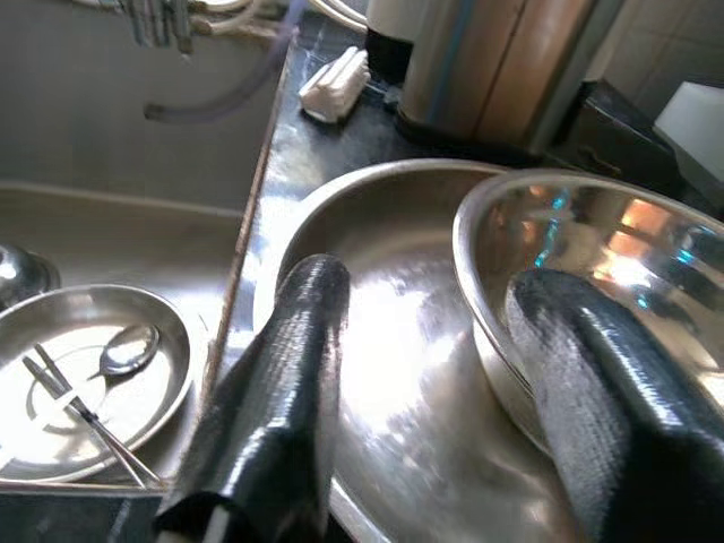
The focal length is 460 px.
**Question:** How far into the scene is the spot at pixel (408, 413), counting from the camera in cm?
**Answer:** Approx. 14.1 cm

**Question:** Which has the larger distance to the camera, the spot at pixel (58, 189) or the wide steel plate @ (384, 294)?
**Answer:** The spot at pixel (58, 189)

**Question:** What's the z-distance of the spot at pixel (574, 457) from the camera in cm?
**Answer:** Approx. 6.8 cm

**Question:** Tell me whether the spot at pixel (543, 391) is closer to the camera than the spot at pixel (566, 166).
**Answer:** Yes

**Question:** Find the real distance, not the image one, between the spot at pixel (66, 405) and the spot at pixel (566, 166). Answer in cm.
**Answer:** Approx. 41.3 cm

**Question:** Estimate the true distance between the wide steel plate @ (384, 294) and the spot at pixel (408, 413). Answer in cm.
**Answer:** Approx. 5.2 cm

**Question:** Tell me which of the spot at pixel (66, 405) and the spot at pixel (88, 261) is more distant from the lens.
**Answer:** The spot at pixel (88, 261)

